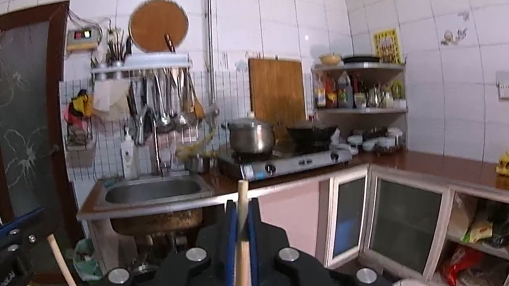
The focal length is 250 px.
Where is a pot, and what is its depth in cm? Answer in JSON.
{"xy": [252, 136], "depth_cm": 125.4}
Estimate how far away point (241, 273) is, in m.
0.106
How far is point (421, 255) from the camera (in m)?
1.010
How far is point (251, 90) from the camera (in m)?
1.648
